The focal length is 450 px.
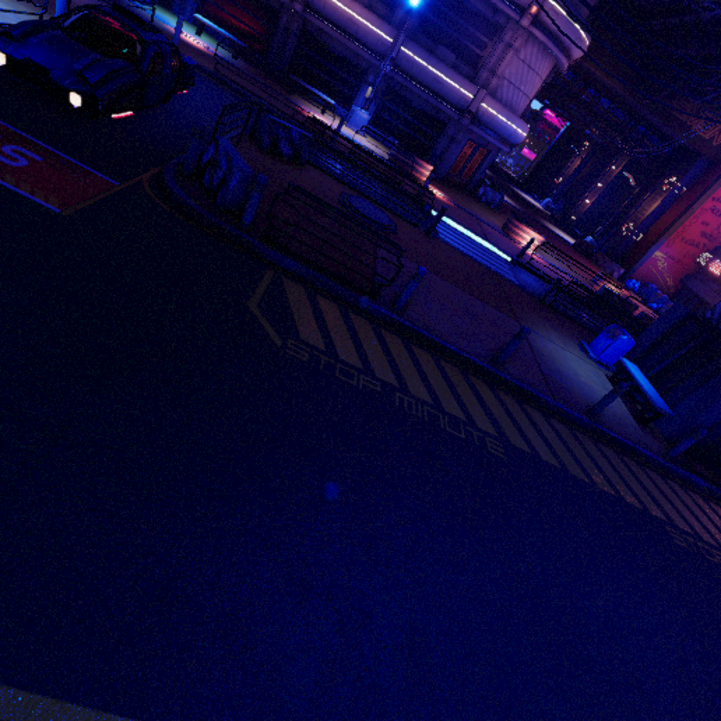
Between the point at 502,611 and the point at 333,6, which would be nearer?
the point at 502,611

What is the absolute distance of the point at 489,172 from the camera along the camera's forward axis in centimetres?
4933

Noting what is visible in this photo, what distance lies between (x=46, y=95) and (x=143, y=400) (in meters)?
7.37

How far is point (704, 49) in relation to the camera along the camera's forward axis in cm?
2386

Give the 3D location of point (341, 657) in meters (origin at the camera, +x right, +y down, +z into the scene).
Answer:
(-0.17, 2.71, 3.93)

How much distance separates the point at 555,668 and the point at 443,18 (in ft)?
89.8

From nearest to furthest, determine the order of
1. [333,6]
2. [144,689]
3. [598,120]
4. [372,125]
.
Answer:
[144,689]
[333,6]
[372,125]
[598,120]

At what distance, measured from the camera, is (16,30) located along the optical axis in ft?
26.8

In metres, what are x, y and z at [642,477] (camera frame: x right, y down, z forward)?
(6.52, 2.74, 10.39)

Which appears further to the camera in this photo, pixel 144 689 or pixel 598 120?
pixel 598 120

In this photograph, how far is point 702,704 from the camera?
5823 mm

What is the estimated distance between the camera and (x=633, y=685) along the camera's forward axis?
5469 mm

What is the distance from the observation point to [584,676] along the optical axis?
518 centimetres

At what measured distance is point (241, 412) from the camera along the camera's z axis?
5552 mm

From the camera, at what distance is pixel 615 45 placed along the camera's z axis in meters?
29.5

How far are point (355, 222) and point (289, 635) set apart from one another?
708 centimetres

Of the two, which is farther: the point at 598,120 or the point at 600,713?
the point at 598,120

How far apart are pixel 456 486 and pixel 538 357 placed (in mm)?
6979

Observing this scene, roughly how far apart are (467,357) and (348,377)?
11.9ft

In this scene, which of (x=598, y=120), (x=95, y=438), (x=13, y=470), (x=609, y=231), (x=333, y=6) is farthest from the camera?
(x=609, y=231)

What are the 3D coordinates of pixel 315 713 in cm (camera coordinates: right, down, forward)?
(-37, 289, 349)

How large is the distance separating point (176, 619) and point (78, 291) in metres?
4.27

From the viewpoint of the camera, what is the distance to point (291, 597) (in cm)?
411
